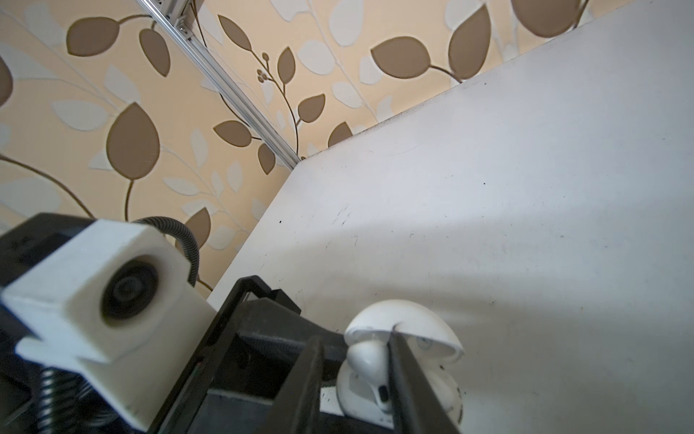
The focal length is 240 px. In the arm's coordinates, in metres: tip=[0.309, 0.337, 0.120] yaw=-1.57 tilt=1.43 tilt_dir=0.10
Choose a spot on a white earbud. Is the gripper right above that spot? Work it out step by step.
White earbud: at (366, 369)
Spot straight below the gripper: (455, 426)
Gap right in the image ≈ 0.005 m (as if seen from straight overhead; perspective puts the point's pixel left of the landing spot)
Gap up in the image ≈ -0.007 m (as if seen from straight overhead; perspective puts the point's pixel above the landing spot)
Image right, in the arm's axes = (cos(yaw), sin(yaw)) = (cos(-1.57), sin(-1.57)) = (0.001, -1.000)
Image up, in the arm's axes = (-sin(yaw), cos(yaw)) = (1.000, 0.001)
Move = gap right × image right + gap up × image up = 0.005 × (0.001, -1.000) + (-0.007) × (1.000, 0.001) = (-0.007, -0.005) m
Target = tip + move = (0.309, 0.337) + (-0.007, -0.005) = (0.302, 0.332) m
Distance to move = √((-0.007)² + (-0.005)²) = 0.009 m
Lined up (within 0.02 m)? 0.009 < 0.02, so yes
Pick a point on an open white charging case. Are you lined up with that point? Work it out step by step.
Open white charging case: at (405, 319)
Spot straight below the gripper: (455, 426)
Gap right in the image ≈ 0.021 m (as if seen from straight overhead; perspective puts the point's pixel left of the landing spot)
Gap up in the image ≈ 0.009 m
Image right, in the arm's axes = (cos(yaw), sin(yaw)) = (cos(-1.57), sin(-1.57)) = (0.001, -1.000)
Image up, in the arm's axes = (-sin(yaw), cos(yaw)) = (1.000, 0.001)
Move = gap right × image right + gap up × image up = 0.021 × (0.001, -1.000) + 0.009 × (1.000, 0.001) = (0.009, -0.021) m
Target = tip + move = (0.309, 0.337) + (0.009, -0.021) = (0.318, 0.316) m
Distance to move = √(0.009² + (-0.021)²) = 0.023 m
Lined up (within 0.02 m)? 0.023 ≥ 0.02, so no
